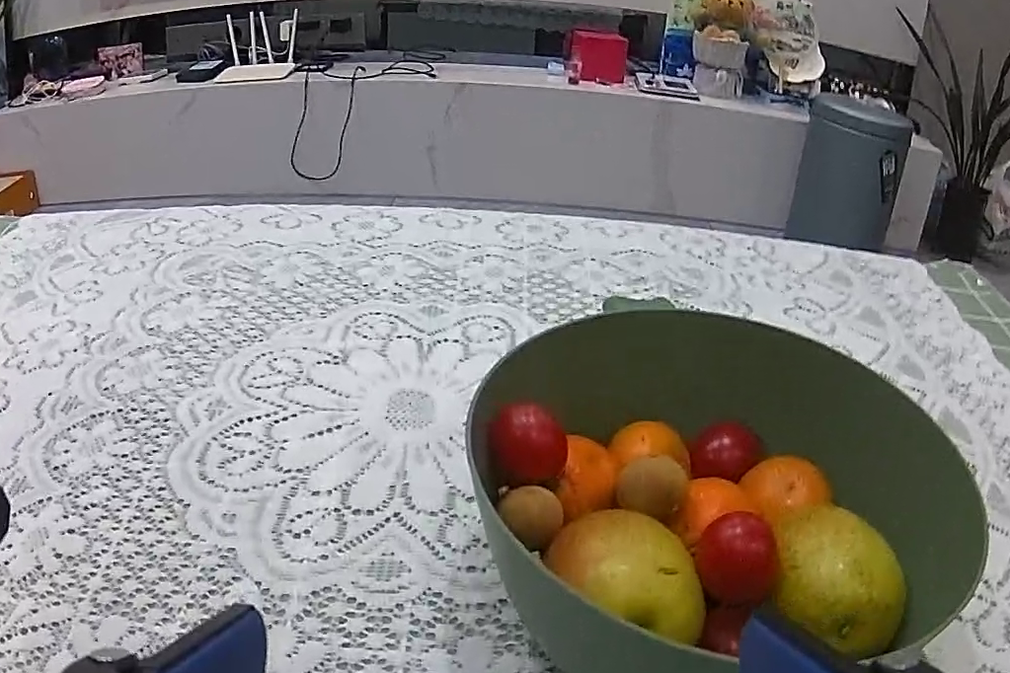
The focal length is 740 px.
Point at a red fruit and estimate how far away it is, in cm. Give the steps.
Position in the image: (524, 435)
Opposite edges: (524, 403), (531, 483)
Apparent size = √((531 - 524)² + (483 - 403)²) = 80 px
Real size ≈ 3.0 cm
Depth = focal length × real size / apparent size = 740 × 3.0 / 80 = 27.8 cm
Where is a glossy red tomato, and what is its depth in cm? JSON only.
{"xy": [727, 448], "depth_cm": 32.9}
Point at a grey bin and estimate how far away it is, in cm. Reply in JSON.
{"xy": [853, 159], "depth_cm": 142.4}
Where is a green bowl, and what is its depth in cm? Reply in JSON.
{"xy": [683, 368], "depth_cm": 33.7}
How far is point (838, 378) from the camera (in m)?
0.31
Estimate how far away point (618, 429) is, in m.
0.34
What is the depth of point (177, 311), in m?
0.47
